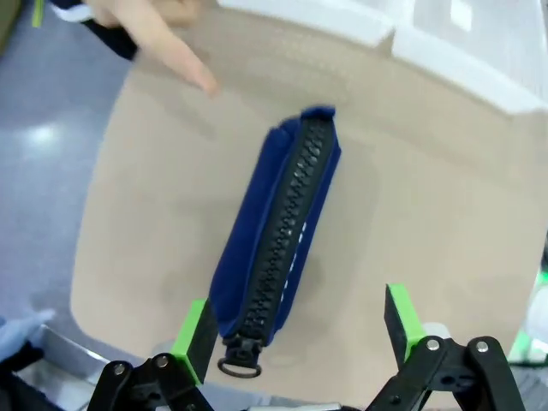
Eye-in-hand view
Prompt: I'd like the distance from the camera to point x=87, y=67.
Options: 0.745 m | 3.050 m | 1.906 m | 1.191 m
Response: 1.191 m

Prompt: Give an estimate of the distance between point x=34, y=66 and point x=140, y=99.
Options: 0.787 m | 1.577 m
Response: 1.577 m

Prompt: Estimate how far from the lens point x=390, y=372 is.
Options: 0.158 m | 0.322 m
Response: 0.322 m

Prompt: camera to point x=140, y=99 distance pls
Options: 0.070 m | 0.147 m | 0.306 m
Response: 0.306 m

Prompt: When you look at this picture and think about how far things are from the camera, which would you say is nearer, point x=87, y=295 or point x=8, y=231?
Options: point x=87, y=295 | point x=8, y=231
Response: point x=87, y=295

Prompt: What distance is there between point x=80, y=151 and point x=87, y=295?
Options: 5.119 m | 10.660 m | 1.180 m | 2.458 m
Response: 1.180 m

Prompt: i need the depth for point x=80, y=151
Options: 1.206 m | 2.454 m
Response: 1.206 m

